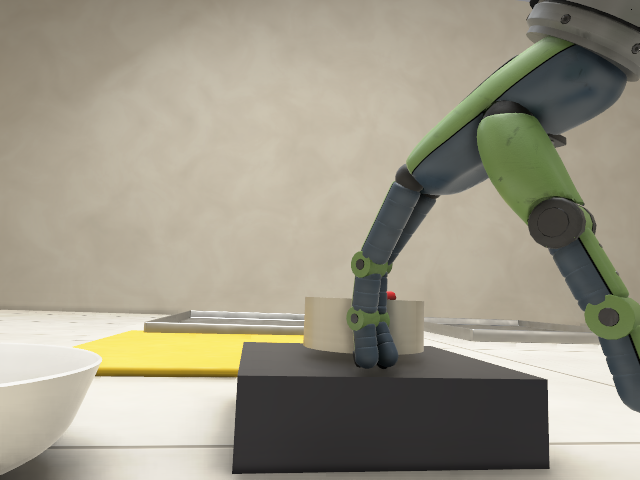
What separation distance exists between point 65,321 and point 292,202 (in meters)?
1.658

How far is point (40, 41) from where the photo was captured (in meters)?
3.185

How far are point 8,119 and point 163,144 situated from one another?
39.70 inches

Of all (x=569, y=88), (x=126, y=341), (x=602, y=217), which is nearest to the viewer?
(x=569, y=88)

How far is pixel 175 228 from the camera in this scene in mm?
3170

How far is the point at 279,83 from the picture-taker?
3.397 meters

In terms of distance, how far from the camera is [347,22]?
3531 mm

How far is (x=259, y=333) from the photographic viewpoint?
3.197ft

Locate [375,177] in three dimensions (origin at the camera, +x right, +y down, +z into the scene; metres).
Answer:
(0.409, -0.460, 3.419)

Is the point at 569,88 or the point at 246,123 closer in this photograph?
the point at 569,88

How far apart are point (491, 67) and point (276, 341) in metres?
3.527

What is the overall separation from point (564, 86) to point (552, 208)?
0.055m

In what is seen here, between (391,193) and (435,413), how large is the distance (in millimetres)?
126

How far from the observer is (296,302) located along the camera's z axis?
10.599 ft

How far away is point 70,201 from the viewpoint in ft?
10.146

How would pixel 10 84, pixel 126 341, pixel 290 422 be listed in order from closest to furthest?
pixel 290 422 → pixel 126 341 → pixel 10 84

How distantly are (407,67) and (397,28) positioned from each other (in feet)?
1.050

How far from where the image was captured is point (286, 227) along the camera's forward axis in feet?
10.765

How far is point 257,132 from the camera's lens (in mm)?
3331

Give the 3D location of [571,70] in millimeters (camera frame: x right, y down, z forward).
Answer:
(107, -72, 197)

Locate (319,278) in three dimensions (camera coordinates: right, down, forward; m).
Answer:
(-0.004, 0.271, 3.273)

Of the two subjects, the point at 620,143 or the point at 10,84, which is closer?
the point at 10,84

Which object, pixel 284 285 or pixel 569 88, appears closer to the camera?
pixel 569 88
